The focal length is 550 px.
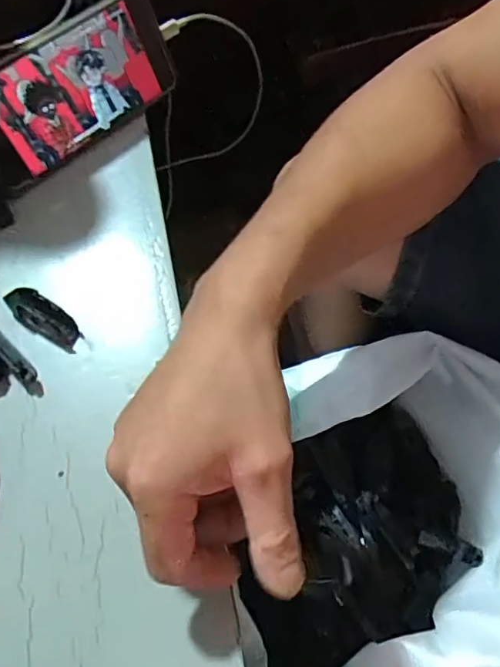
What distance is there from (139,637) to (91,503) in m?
0.073

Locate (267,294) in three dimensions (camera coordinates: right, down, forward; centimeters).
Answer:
(0.9, -1.9, 27.0)

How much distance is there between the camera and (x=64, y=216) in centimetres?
40.4

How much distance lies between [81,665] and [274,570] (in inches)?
4.57

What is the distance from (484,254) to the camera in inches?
16.34

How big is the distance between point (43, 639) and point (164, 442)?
0.135m

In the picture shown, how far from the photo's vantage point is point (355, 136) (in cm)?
33.2

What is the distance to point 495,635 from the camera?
362 millimetres

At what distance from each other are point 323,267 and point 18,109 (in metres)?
0.234

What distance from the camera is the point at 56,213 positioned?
15.89 inches

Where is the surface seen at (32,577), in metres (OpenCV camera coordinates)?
(-0.114, 0.128, 0.294)

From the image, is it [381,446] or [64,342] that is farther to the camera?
[381,446]

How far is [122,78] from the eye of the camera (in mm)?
410

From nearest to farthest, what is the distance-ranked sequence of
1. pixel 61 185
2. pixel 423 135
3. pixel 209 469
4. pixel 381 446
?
pixel 209 469 → pixel 423 135 → pixel 61 185 → pixel 381 446

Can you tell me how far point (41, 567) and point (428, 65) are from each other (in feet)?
1.220

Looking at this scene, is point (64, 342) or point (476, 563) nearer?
point (64, 342)

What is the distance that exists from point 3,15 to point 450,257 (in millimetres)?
380

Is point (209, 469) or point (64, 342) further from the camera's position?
point (64, 342)

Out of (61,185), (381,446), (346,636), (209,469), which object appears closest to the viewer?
(209,469)

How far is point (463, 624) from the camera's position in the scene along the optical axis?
0.386 metres

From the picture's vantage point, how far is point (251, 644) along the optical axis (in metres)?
0.354

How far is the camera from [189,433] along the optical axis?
0.773 ft

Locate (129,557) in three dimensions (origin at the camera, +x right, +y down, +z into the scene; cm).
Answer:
(-6.5, 12.0, 29.8)
